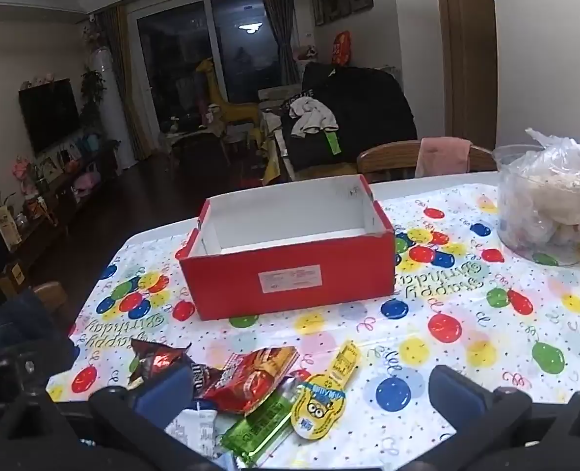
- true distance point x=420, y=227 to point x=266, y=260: 33.0 cm.
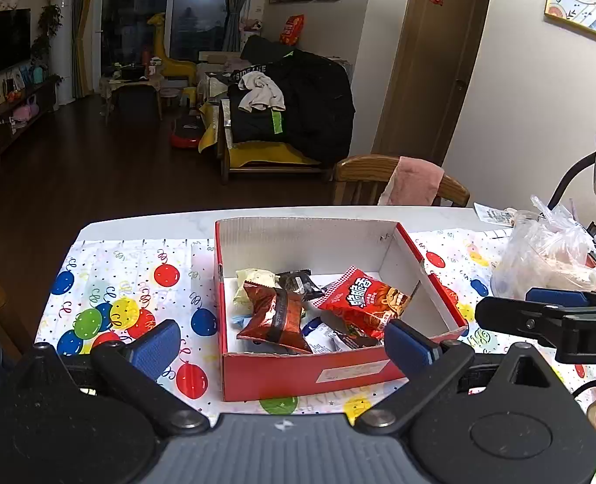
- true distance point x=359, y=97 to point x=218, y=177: 113.3 cm.
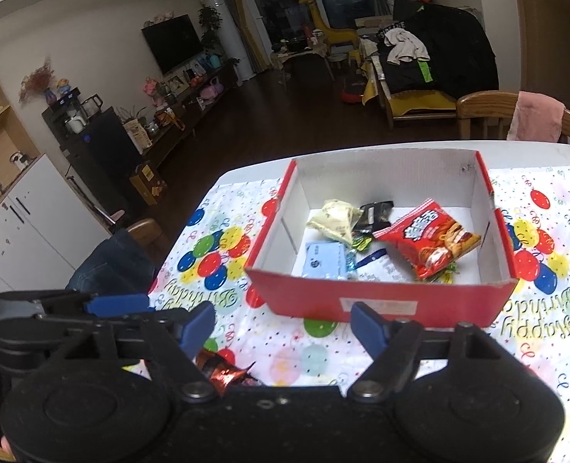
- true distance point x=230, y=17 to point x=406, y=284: 489.6 cm.
